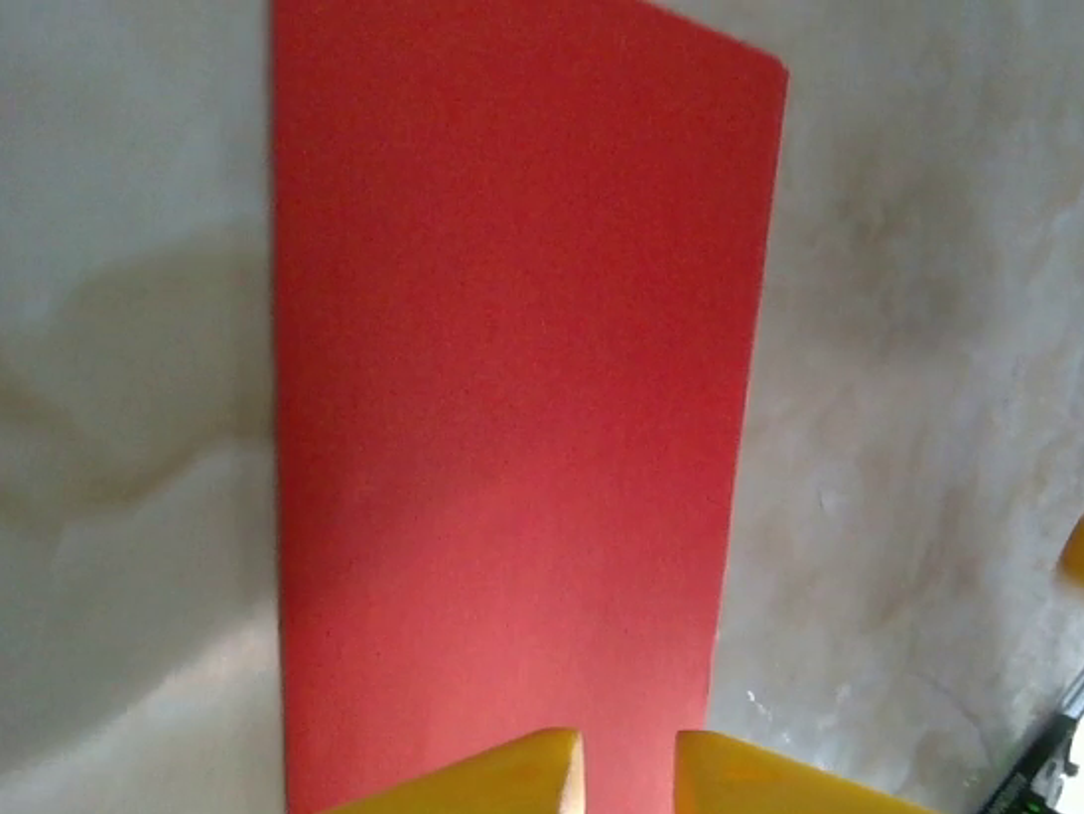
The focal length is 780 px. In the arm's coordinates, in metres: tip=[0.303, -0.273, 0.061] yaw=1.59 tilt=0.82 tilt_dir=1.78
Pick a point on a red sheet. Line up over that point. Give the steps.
Red sheet: pixel (523, 189)
Spot straight below the gripper: (421, 638)
Gap right in the picture ≈ 0.021 m
Gap up in the picture ≈ 0.068 m
Picture right, in the arm's axes = (cos(yaw), sin(yaw)) = (cos(1.59), sin(1.59)) = (-0.019, 1.000)
Picture up, in the arm's axes = (-sin(yaw), cos(yaw)) = (-1.000, -0.019)
Move = gap right × picture right + gap up × picture up = 0.021 × (-0.019, 1.000) + 0.068 × (-1.000, -0.019) = (-0.068, 0.020) m
Goal = tip + move = (0.303, -0.273) + (-0.068, 0.020) = (0.235, -0.253) m
Distance to move = √((-0.068)² + 0.020²) = 0.071 m
Lined up already (within 0.02 m)? 0.071 ≥ 0.02, so no
